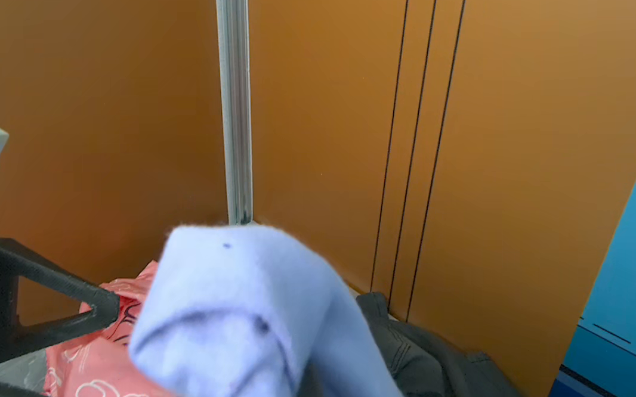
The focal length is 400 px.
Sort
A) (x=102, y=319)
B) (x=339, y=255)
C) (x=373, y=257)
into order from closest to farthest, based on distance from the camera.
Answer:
(x=102, y=319), (x=373, y=257), (x=339, y=255)

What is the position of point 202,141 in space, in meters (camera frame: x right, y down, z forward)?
(-0.234, -0.109, 0.780)

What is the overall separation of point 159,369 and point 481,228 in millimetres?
559

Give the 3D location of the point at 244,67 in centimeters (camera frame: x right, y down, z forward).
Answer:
(-14.6, -24.2, 75.2)

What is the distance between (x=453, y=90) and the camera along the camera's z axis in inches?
20.50

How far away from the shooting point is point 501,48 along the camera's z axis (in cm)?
46.4

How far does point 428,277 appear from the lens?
66.5 centimetres

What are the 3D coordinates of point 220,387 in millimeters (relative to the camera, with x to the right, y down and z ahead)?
(-16, 27, 67)

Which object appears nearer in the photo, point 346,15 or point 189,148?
point 346,15

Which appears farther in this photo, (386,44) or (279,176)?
(279,176)

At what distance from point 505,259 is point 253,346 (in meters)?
0.56

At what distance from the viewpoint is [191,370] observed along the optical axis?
0.07m

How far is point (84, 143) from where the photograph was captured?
594 millimetres

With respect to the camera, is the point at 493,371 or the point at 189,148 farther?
the point at 189,148

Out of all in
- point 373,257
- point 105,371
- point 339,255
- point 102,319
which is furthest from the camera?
point 339,255

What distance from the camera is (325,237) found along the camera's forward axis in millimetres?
792

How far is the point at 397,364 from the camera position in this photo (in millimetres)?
574

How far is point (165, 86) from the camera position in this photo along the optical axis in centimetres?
66.4

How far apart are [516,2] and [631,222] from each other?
248 mm

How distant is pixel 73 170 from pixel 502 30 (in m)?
0.63

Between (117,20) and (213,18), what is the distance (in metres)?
0.18

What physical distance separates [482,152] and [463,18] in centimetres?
15.8

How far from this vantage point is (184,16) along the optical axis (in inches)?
25.07
